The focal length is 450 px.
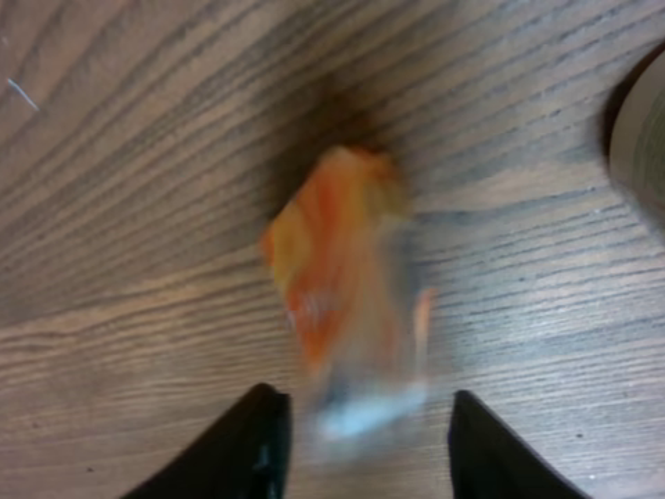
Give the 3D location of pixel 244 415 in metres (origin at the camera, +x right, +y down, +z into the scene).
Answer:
(-0.015, 0.029, 0.079)

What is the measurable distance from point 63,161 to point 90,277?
5.4 centimetres

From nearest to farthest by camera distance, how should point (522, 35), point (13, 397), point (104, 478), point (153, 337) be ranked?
point (522, 35) < point (153, 337) < point (13, 397) < point (104, 478)

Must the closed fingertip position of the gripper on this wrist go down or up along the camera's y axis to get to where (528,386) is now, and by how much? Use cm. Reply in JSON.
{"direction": "down", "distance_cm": 2.5}

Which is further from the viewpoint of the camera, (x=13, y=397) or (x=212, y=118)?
(x=13, y=397)

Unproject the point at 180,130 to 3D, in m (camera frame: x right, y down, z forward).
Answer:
(-0.054, -0.042, 0.165)

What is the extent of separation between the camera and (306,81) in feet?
0.484

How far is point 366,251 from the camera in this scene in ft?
0.430

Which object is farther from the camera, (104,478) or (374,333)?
(104,478)

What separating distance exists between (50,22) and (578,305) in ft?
0.694

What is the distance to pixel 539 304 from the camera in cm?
16.8

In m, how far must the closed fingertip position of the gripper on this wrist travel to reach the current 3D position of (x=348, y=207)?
0.059

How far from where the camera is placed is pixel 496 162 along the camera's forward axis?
146 millimetres

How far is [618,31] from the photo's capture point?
4.78 inches

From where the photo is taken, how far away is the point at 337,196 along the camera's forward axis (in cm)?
13.4

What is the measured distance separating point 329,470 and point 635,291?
0.174m

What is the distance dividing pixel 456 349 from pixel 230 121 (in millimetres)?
126

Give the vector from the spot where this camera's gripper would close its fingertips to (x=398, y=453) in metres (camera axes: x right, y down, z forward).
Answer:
(0.027, 0.069, 0.128)

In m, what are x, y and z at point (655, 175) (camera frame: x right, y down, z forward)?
(0.079, -0.018, 0.104)

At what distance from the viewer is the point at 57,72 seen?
0.164 metres

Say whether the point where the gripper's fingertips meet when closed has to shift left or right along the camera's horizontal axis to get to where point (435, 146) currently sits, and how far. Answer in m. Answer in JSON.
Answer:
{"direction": "right", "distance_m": 0.028}

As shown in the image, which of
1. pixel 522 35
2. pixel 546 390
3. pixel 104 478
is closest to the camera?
pixel 522 35

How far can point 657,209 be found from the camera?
0.104m

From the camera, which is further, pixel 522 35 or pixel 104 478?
pixel 104 478

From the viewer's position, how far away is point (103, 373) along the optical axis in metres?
0.237

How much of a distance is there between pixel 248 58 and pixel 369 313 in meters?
0.091
